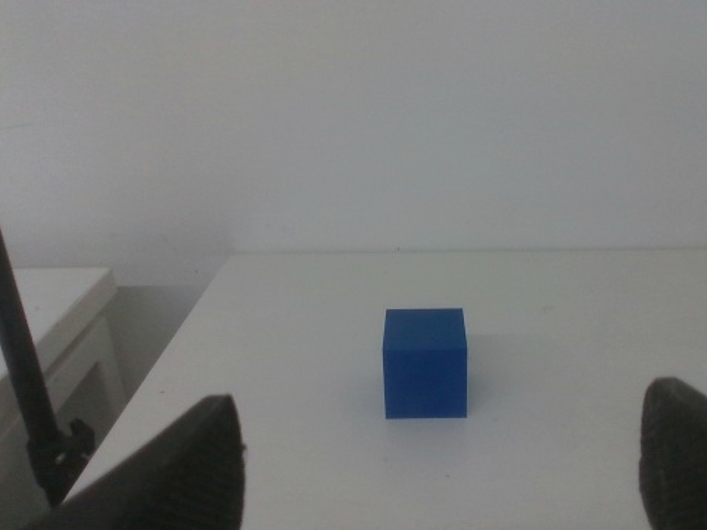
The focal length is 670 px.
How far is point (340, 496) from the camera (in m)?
0.364
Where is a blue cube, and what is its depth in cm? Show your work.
Location: (423, 331)
Edge pixels: (424, 309), (424, 417)
Apparent size = 417 - 309 = 108 px
Real size ~ 6.9 cm
Depth = focal length * real size / apparent size = 670 * 6.9 / 108 = 42.8 cm
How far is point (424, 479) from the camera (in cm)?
37.6
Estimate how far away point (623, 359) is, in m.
0.479
